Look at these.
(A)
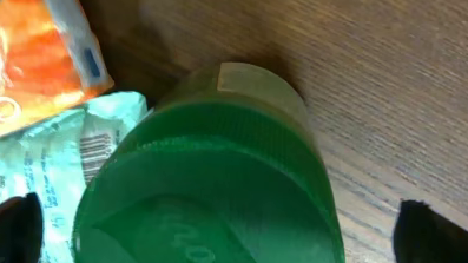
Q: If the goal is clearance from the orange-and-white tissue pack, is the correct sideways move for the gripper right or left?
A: Right.
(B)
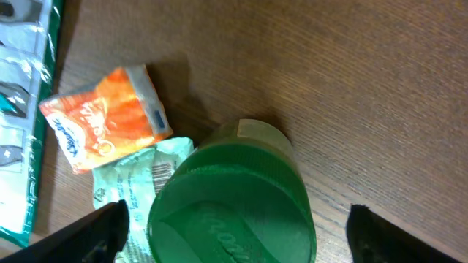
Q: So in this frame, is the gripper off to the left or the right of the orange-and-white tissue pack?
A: Right.
